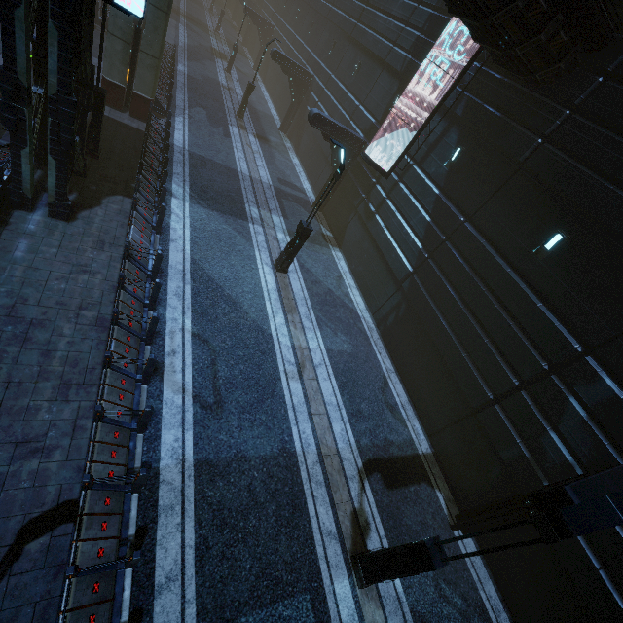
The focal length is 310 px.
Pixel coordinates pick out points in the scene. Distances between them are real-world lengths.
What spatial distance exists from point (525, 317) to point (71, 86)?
44.8 feet

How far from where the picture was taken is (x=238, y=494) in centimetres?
730

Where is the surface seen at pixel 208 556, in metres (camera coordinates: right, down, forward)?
(-2.07, 4.94, 6.28)

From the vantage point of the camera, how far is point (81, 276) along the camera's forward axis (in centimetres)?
875

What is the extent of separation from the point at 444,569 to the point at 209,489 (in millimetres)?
7072

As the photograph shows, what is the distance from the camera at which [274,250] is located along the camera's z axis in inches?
581

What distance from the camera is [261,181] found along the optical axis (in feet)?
62.3

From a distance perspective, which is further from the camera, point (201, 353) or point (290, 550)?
point (201, 353)

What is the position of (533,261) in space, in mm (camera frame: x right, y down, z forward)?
(7040, -1587, 9859)

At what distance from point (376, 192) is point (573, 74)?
8.33 m

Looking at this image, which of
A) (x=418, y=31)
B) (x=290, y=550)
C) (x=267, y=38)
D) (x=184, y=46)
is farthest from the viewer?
(x=267, y=38)

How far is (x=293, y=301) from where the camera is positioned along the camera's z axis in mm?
13000

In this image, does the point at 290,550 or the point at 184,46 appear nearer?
the point at 290,550

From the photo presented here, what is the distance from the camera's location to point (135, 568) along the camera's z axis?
5637mm

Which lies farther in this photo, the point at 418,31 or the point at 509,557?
the point at 418,31

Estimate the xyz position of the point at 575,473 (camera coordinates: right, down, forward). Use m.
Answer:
(6.85, 4.20, 8.07)

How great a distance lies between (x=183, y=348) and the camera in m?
8.96

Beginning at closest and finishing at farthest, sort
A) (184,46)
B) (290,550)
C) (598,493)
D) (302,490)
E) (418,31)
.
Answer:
(598,493), (290,550), (302,490), (418,31), (184,46)

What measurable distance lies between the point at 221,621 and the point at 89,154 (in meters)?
15.1

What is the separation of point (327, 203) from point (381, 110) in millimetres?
5947

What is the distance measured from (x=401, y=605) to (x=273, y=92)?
40.5m

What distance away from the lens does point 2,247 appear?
26.7ft

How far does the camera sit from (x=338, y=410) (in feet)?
34.4
